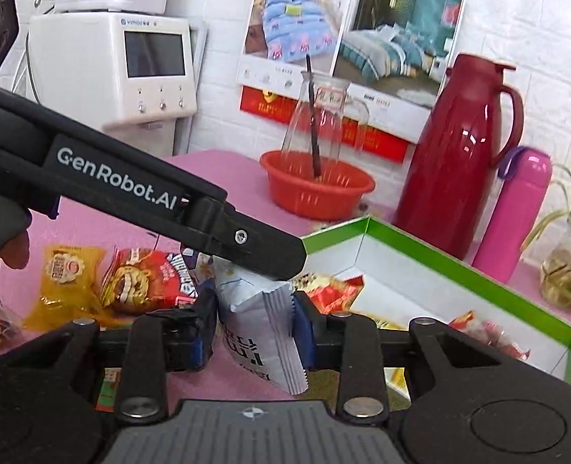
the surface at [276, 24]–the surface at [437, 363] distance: 71 centimeters.
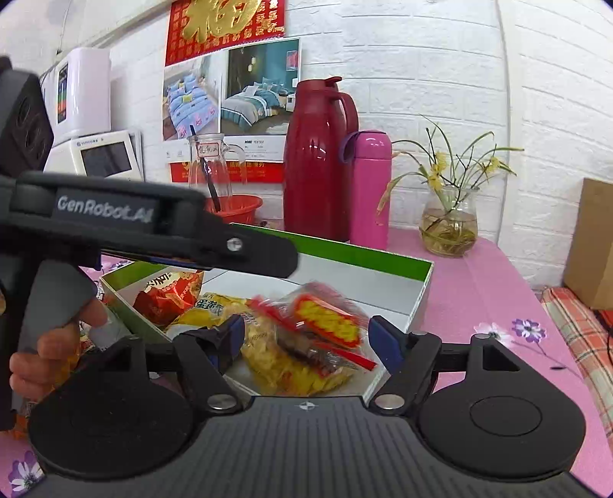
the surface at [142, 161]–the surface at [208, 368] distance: 87 centimeters.
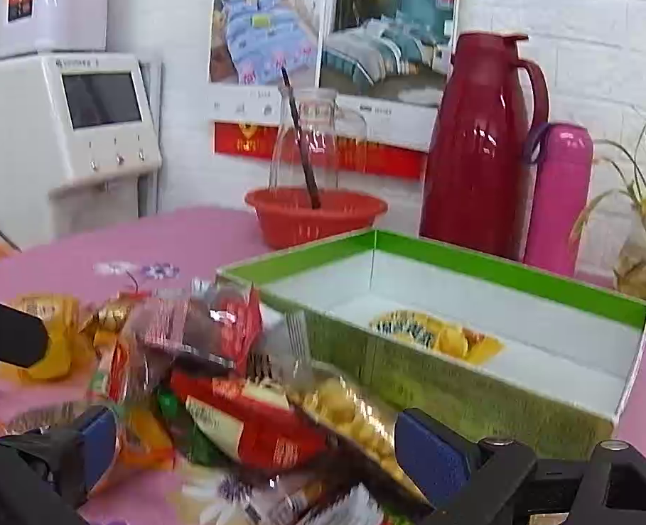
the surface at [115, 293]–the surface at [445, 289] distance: 32 centimeters.
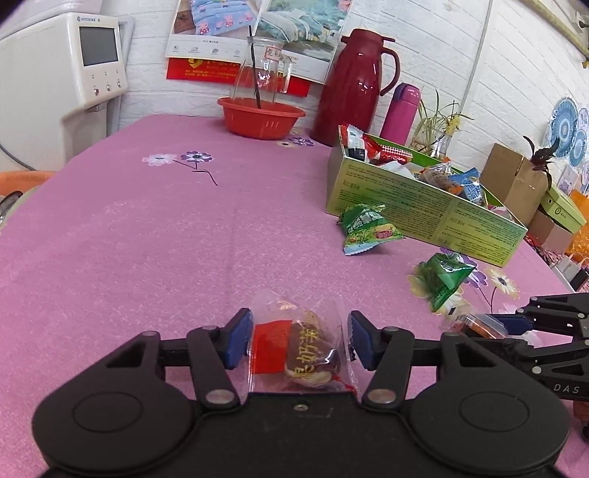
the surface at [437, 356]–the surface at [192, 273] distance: 16 centimeters.
